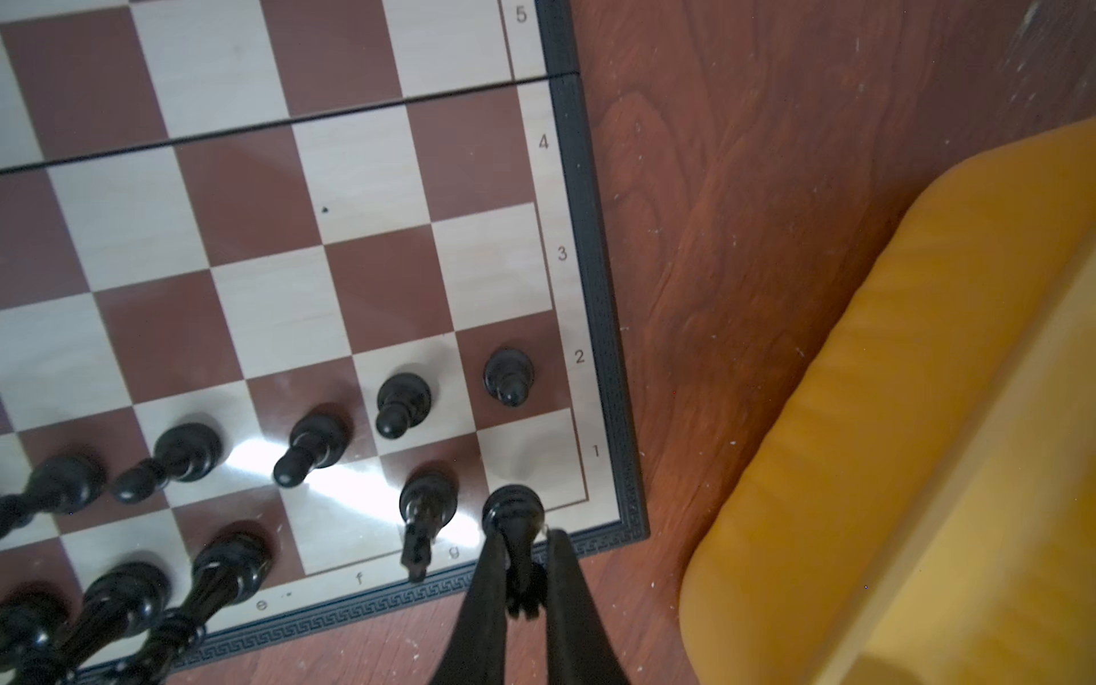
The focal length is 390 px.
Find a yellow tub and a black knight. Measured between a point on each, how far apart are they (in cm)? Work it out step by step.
Yellow tub: at (919, 415), depth ≈ 10.2 cm
Black knight: at (427, 504), depth ≈ 11.3 cm
Difference in the image plane ≈ 13.6 cm
Depth difference = 11.3 - 10.2 = 1.1 cm
Straight-line distance = √(difference in the image plane² + depth difference²) = √(13.6² + 1.1²) = 13.6 cm
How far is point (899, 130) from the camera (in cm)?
14.8
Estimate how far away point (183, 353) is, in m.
0.111
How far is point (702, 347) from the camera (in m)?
0.148
